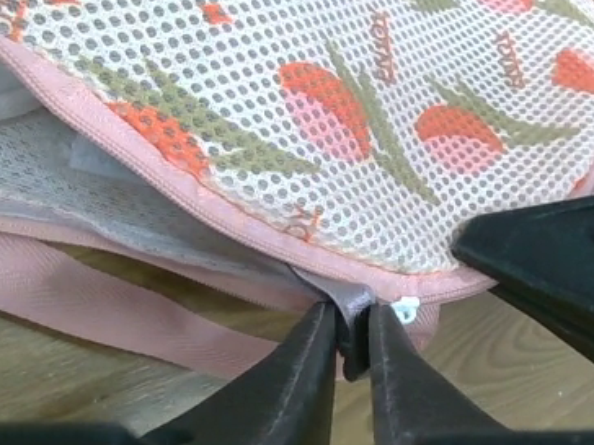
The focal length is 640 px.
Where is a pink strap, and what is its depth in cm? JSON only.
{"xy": [13, 274], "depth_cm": 15.6}
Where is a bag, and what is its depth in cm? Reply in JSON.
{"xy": [247, 69], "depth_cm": 13.9}
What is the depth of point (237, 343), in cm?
19.6
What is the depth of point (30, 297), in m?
0.16
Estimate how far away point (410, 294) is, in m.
0.16
